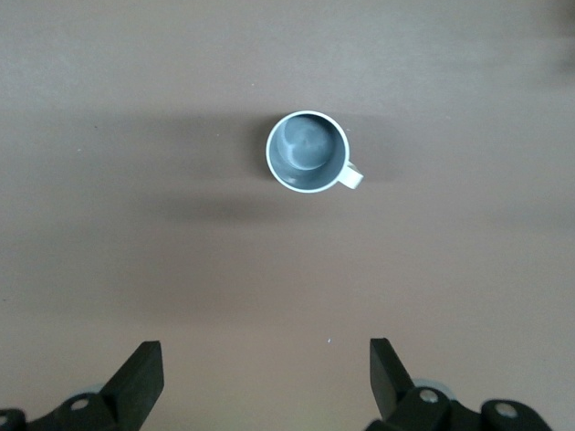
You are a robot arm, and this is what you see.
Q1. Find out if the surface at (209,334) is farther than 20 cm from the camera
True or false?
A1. True

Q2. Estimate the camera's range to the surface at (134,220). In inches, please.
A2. Estimated at 18.9 in.

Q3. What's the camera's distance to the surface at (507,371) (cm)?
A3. I'd say 53.9 cm.

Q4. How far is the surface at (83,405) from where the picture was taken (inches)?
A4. I'd estimate 4.0 in.

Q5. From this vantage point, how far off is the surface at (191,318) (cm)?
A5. The depth is 52.9 cm.

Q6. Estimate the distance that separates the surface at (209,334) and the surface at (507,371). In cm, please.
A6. Roughly 46.4 cm in a straight line.

